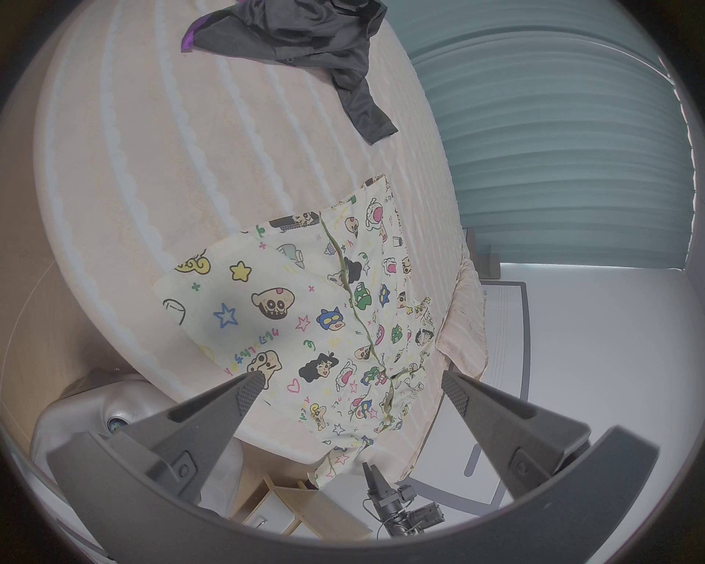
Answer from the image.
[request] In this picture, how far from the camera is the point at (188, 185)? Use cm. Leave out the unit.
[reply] 13.9
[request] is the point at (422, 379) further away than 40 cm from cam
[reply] yes
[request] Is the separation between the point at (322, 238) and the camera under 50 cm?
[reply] yes
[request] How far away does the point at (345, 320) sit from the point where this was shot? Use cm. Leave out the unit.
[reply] 29.9
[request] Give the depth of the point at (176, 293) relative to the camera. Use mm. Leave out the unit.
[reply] 134
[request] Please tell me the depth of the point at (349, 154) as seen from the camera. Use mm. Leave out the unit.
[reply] 310
